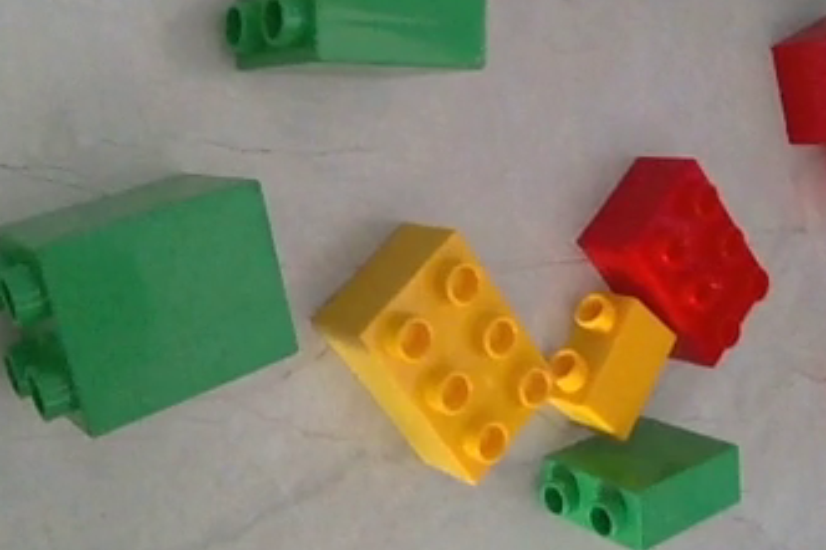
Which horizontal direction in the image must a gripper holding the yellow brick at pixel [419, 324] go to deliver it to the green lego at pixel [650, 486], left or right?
right

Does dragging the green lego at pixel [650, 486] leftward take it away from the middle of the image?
no

